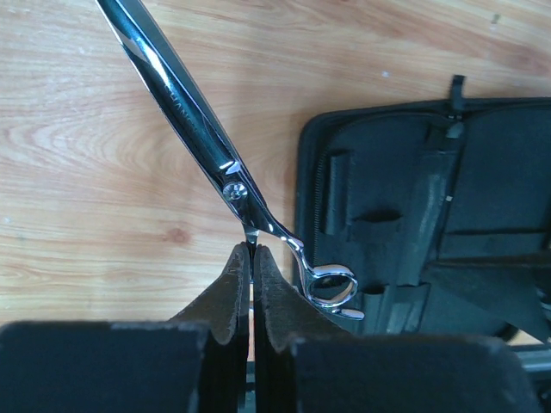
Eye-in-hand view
Query: is the camera less than 50 centimetres away from the open black case at x=486, y=172
Result: Yes.
Query: What's the distance to the spot at pixel x=429, y=208 from the camera position? A rough figure will do.
Result: 28 centimetres.
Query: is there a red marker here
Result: No.
